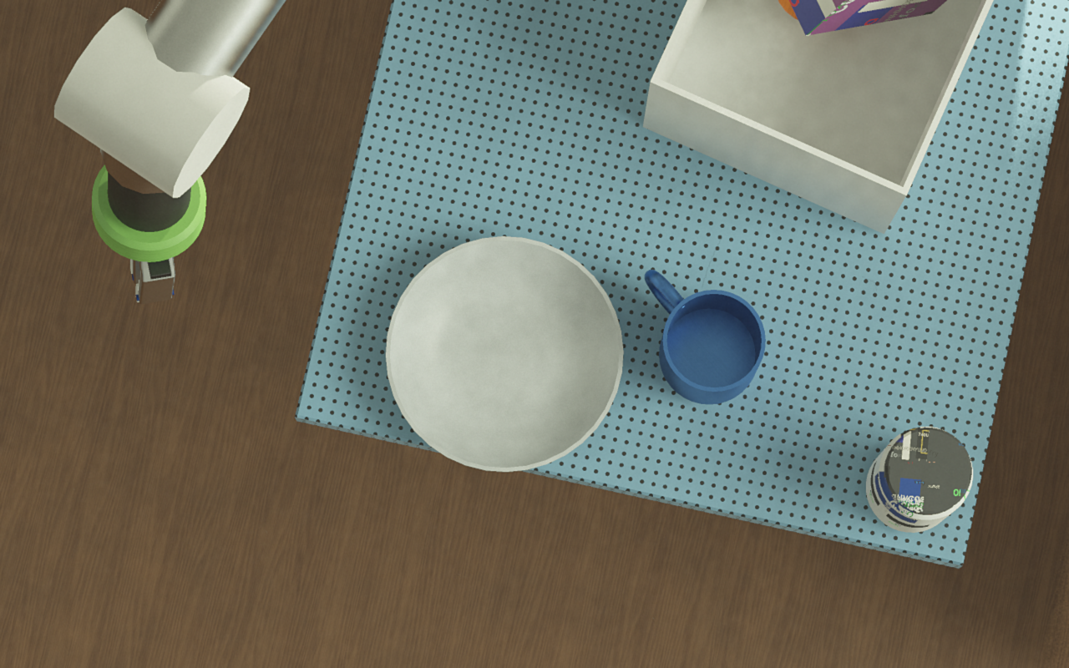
Question: Need the farther of point 173,16 and point 475,482 from the camera.
Answer: Measured from the camera, the farther of point 173,16 and point 475,482 is point 475,482.

Question: Depth estimate for the bowl located at 504,354, please. Give it in m.
Answer: As far as I can tell, the bowl located at 504,354 is 2.89 m from the camera.

Question: What distance is the mug located at 707,341 from the camera at (m)?
Answer: The mug located at 707,341 appears at a camera distance of 2.89 m.

Question: What's the depth to point 175,157 (m)?
Answer: The scene depth at point 175,157 is 2.29 m.

Question: Could you work out the distance between the bowl located at 504,354 and the mug located at 707,341 (m)?
Answer: The distance separating the bowl located at 504,354 and the mug located at 707,341 is roughly 0.15 m.

Question: What's the z-distance of point 931,42 from the camera (m)?
Answer: The range from the camera to point 931,42 is 2.93 m.

Question: The jar located at 919,479 or point 203,662, farther from camera?
Answer: Looking at the jar located at 919,479 and point 203,662, the one further back is point 203,662.

Question: Point 981,498 vs point 894,101, which is nearer the lens?
Answer: Comparing point 981,498 with point 894,101, the nearer to the camera is point 894,101.

